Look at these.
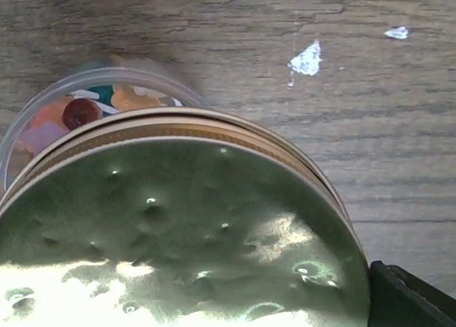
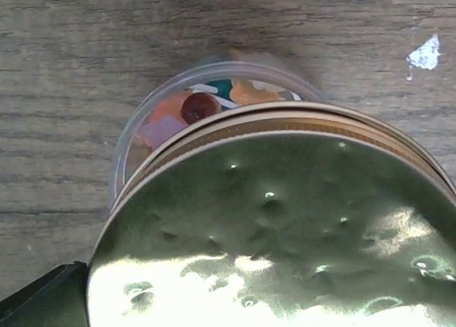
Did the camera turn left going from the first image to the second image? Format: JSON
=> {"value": "yes"}
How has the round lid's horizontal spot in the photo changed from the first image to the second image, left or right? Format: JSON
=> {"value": "right"}
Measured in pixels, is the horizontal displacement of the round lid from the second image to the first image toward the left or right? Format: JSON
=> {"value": "left"}
